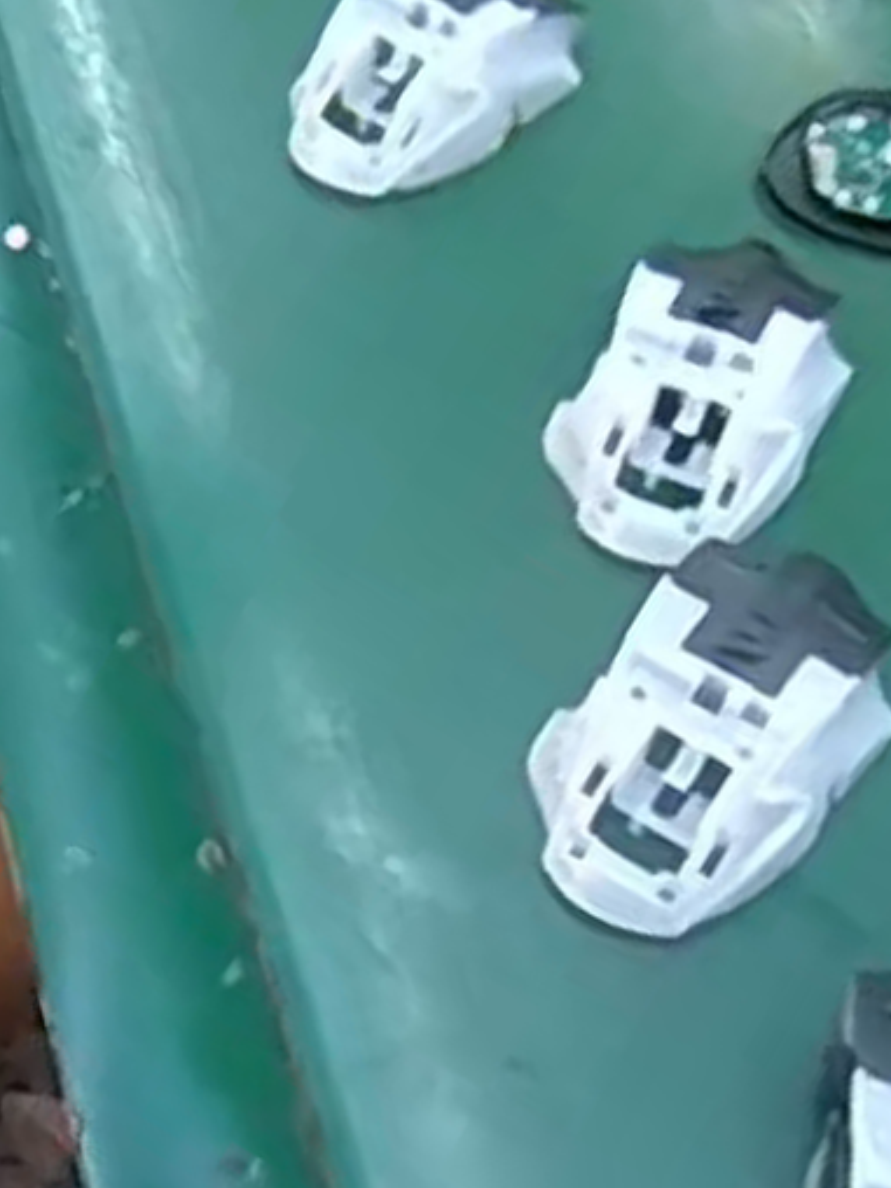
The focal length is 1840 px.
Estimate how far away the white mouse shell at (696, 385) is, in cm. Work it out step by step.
Edges: (781, 253), (612, 556)
Actual span ≈ 9.5 cm
Apparent span = sqrt((781 - 612)^2 + (556 - 253)^2) = 347 px
Depth = focal length * actual span / apparent span = 1840 * 9.5 / 347 = 50.4 cm
